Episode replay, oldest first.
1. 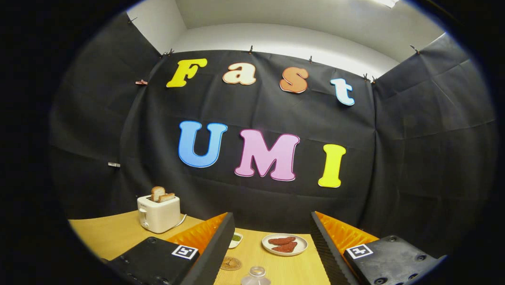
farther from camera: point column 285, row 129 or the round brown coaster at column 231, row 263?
point column 285, row 129
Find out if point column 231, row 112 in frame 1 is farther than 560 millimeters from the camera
yes
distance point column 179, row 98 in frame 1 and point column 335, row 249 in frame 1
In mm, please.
1164 millimeters
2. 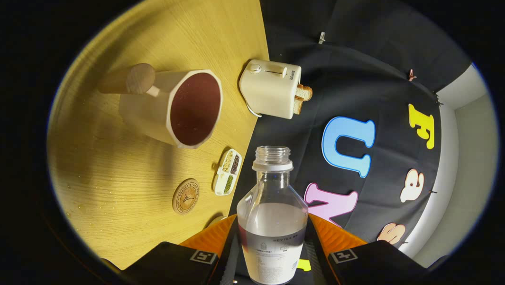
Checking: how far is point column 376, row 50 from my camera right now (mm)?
609 millimeters
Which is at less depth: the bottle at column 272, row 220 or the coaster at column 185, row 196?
the bottle
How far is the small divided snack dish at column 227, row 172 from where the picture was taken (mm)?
407 millimeters
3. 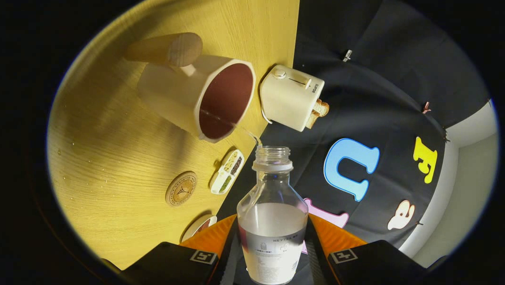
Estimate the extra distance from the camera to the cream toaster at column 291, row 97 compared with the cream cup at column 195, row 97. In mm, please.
293 millimeters
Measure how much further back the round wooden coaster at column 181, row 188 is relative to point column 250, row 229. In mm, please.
155 millimeters
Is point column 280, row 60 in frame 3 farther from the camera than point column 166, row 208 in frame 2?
yes
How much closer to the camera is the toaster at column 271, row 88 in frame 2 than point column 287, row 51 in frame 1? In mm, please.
806 millimeters
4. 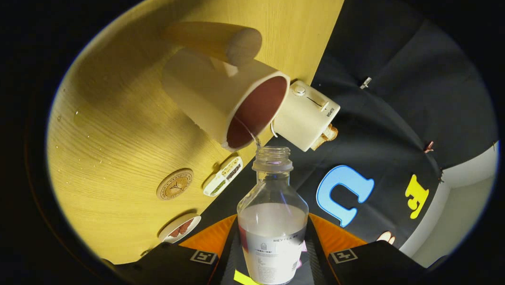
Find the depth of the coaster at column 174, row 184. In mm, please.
243 millimeters
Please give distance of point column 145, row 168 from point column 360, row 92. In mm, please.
1198 millimeters
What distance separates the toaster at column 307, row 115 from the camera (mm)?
380 millimeters
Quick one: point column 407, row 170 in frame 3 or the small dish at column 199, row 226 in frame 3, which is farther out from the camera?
point column 407, row 170 in frame 3
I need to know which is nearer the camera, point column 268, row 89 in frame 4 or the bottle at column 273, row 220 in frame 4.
the bottle at column 273, row 220 in frame 4
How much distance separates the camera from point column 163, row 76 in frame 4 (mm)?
121 millimeters
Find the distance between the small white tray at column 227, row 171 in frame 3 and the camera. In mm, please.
400 millimeters
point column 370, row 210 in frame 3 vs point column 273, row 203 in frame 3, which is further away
point column 370, row 210 in frame 3
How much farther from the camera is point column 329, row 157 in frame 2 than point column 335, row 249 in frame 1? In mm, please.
601 millimeters
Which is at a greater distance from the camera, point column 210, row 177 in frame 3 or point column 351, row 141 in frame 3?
point column 351, row 141 in frame 3
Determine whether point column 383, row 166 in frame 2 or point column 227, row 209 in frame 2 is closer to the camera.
point column 227, row 209 in frame 2
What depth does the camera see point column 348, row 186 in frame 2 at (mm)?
622 millimeters
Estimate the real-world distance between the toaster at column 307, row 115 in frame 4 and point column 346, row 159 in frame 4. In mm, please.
498 millimeters
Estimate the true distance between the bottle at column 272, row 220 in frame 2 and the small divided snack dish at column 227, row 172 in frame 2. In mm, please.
322 millimeters
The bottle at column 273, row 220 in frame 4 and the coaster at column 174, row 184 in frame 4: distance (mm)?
213 millimeters
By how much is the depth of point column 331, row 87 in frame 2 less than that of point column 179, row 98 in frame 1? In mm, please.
251 millimeters
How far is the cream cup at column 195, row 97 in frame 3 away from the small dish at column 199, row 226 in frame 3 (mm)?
380 millimeters
